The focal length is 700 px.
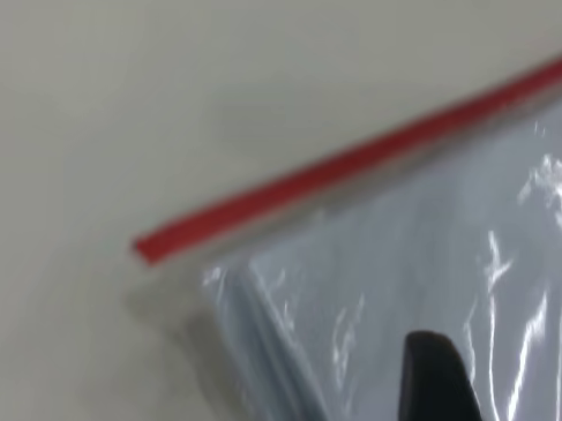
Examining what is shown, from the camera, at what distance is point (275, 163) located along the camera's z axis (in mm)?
236

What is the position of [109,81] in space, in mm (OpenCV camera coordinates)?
(-58, -44, 242)

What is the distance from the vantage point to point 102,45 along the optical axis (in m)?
0.25

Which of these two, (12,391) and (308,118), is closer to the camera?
(12,391)

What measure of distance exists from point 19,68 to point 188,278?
9.3cm

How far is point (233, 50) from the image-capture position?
25.5 centimetres

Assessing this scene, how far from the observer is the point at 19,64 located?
0.789 feet

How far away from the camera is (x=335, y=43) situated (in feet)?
0.86

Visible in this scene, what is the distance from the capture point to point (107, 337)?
201 mm

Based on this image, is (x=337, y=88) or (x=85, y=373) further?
(x=337, y=88)

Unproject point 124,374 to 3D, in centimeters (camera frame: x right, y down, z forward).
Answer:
(-4.3, 4.6, 19.7)

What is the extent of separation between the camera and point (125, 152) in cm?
23.0

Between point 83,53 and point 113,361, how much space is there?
10.9 centimetres

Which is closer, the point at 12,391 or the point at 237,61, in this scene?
the point at 12,391

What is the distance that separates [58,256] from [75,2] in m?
0.10

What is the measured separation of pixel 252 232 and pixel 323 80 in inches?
2.57

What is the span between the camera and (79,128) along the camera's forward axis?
0.760 ft

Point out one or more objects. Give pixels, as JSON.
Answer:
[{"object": "bag", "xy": [561, 280]}, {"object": "red strip", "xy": [379, 155]}]
